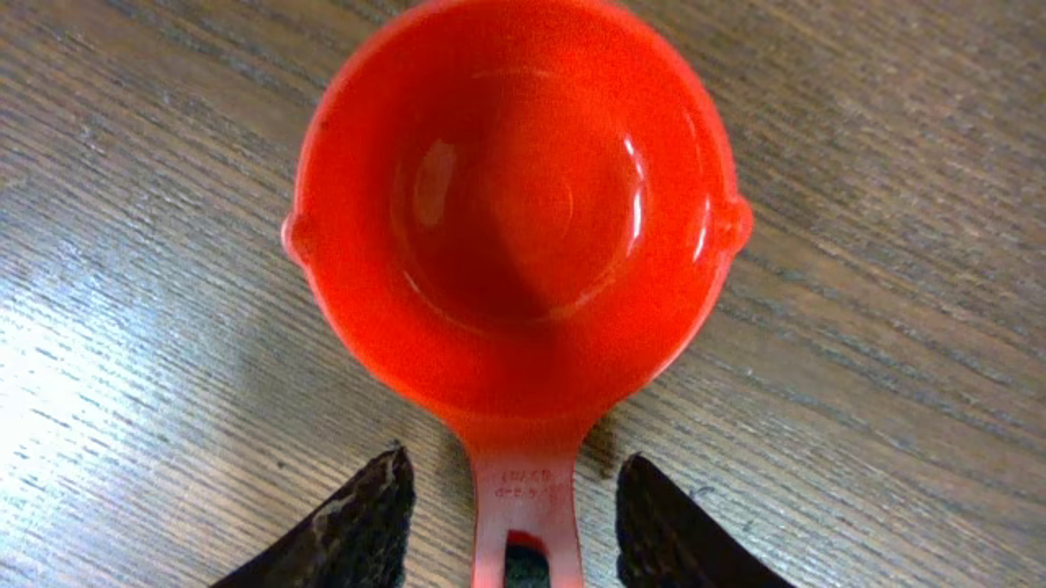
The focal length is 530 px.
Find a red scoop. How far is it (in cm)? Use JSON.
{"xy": [515, 195], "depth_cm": 9.6}
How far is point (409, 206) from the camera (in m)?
0.093
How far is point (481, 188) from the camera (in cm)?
9.6
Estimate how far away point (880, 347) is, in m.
0.104
